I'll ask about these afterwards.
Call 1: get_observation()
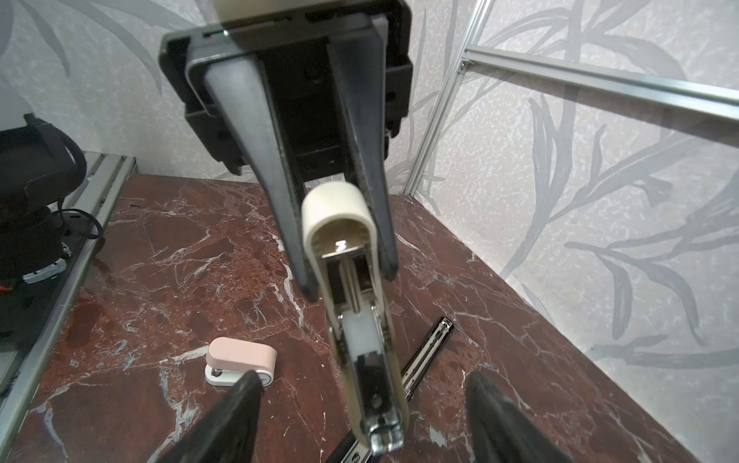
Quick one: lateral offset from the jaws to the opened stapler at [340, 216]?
Left by 4 mm.
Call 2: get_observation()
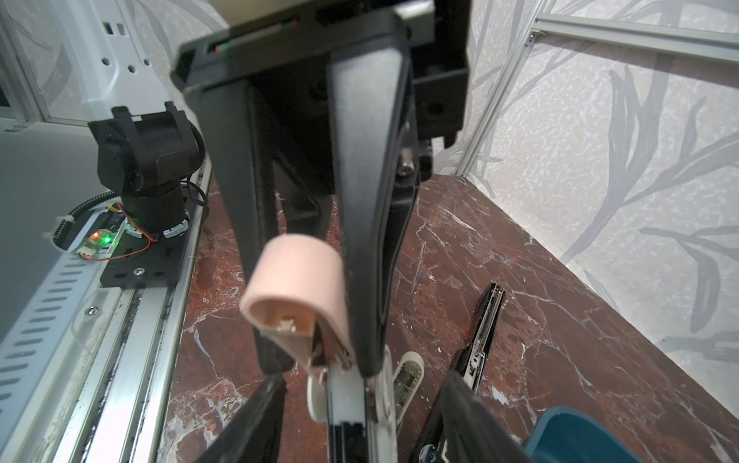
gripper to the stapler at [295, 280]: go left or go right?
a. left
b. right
a
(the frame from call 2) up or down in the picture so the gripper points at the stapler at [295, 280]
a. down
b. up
b
